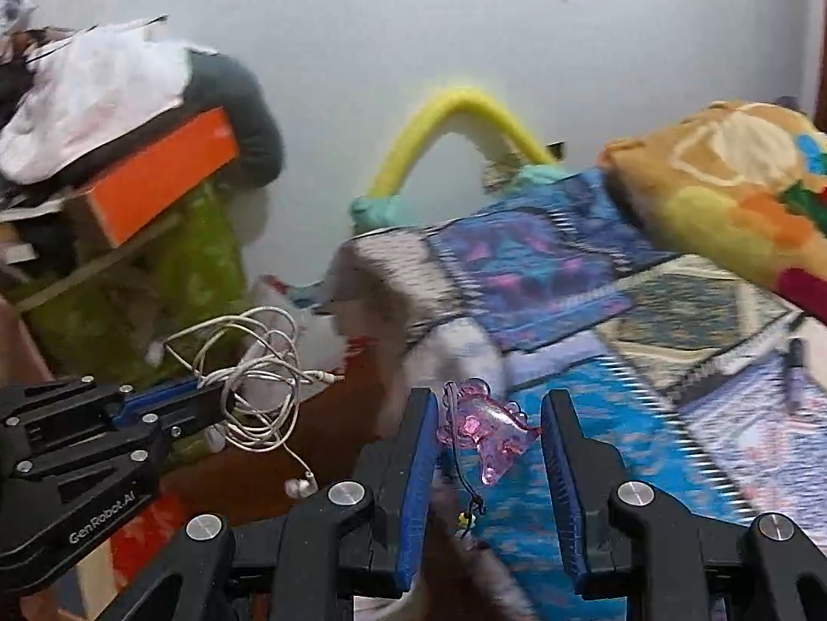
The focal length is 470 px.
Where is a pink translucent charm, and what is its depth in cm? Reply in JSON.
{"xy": [498, 430], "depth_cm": 12.7}
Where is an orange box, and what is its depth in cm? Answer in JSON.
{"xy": [147, 182], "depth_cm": 51.9}
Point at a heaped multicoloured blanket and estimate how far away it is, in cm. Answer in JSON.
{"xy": [807, 251], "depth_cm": 53.5}
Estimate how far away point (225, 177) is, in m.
0.940
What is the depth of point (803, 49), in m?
2.040
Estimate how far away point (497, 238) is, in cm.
63.1
